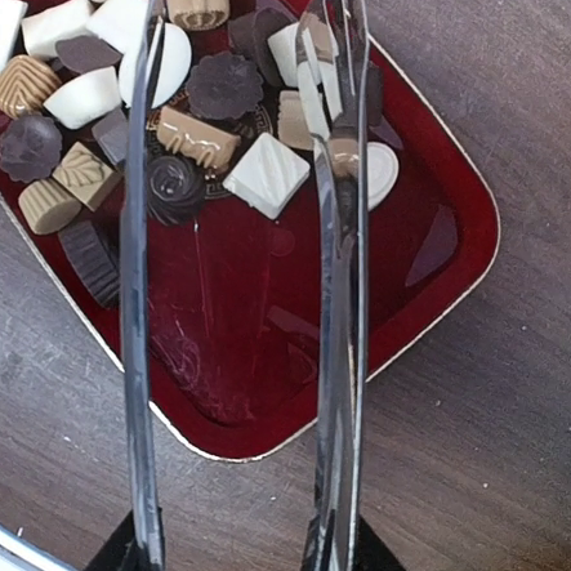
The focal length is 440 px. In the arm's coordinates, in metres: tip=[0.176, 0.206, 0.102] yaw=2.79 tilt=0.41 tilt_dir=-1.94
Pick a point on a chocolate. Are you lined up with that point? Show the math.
Chocolate: pixel (224, 89)
Spot straight below the gripper: (240, 413)
Gap right in the picture ≈ -0.004 m
Gap up in the picture ≈ 0.133 m
Picture right, in the arm's axes = (cos(yaw), sin(yaw)) = (cos(2.79), sin(2.79)) = (-0.939, 0.344)
Picture up, in the arm's axes = (-sin(yaw), cos(yaw)) = (-0.344, -0.939)
Move = gap right × picture right + gap up × picture up = -0.004 × (-0.939, 0.344) + 0.133 × (-0.344, -0.939) = (-0.042, -0.126) m
New position = tip + move = (0.176, 0.206) + (-0.042, -0.126) = (0.134, 0.080) m
Distance to move = √((-0.042)² + (-0.126)²) = 0.133 m
Lined up (within 0.02 m)? 0.133 ≥ 0.02, so no
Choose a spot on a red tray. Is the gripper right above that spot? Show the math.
Red tray: pixel (233, 276)
Spot straight below the gripper: (240, 413)
Gap right in the picture ≈ -0.003 m
Gap up in the picture ≈ 0.060 m
Picture right, in the arm's axes = (cos(yaw), sin(yaw)) = (cos(2.79), sin(2.79)) = (-0.939, 0.344)
Picture up, in the arm's axes = (-sin(yaw), cos(yaw)) = (-0.344, -0.939)
Move = gap right × picture right + gap up × picture up = -0.003 × (-0.939, 0.344) + 0.060 × (-0.344, -0.939) = (-0.018, -0.057) m
New position = tip + move = (0.176, 0.206) + (-0.018, -0.057) = (0.158, 0.149) m
Distance to move = √((-0.018)² + (-0.057)²) = 0.060 m
Lined up (within 0.02 m)? 0.060 ≥ 0.02, so no
